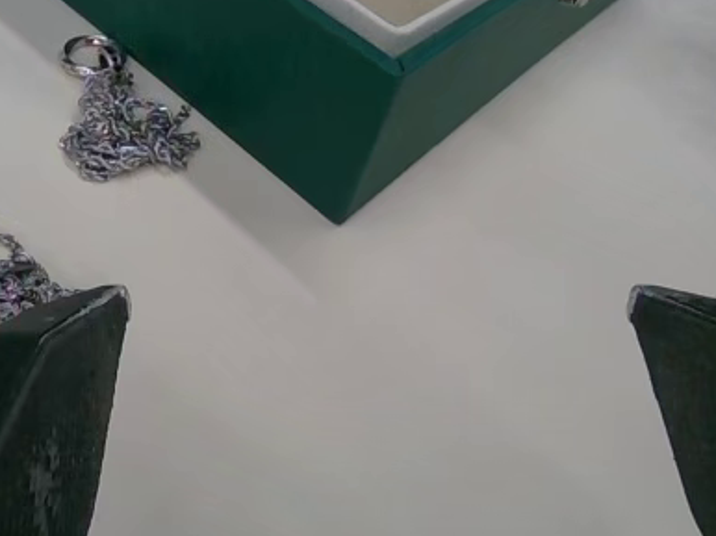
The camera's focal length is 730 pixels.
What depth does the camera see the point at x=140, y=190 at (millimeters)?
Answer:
About 204 mm.
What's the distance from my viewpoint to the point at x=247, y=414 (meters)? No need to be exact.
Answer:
About 0.17 m.
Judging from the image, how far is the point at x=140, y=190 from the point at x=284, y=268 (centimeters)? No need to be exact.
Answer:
About 5 cm.
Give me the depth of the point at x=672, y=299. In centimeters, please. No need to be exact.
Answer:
About 9 cm.
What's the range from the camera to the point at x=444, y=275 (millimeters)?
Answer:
About 213 mm.
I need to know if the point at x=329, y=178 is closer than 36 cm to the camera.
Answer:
Yep.
